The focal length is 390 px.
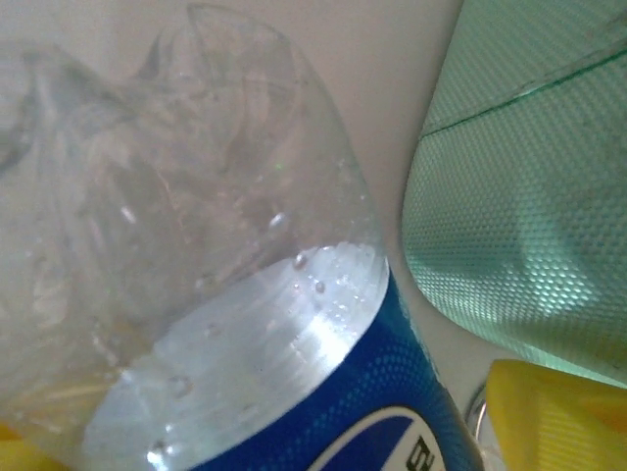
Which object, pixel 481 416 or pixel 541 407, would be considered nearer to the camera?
pixel 541 407

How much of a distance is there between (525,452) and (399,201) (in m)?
0.068

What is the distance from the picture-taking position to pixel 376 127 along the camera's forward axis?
11.3 centimetres

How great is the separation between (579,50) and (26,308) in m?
0.113

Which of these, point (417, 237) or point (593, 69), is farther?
point (417, 237)

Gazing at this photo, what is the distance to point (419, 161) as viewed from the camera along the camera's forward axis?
0.105 m

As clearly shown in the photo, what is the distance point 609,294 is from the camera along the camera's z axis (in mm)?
60

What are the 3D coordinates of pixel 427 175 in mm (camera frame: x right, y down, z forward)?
(30, -16, 100)

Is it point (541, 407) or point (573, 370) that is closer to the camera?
point (541, 407)

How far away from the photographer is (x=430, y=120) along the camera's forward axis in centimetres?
10.5

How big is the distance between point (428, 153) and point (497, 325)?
0.152ft

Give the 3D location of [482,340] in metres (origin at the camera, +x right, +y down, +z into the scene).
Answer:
(0.055, 0.034, 0.124)

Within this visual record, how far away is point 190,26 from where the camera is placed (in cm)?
9.6

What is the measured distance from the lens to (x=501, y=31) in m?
0.089

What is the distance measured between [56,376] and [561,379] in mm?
98

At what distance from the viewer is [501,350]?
12.6cm

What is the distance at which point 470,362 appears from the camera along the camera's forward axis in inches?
4.83

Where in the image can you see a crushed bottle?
(244, 294)
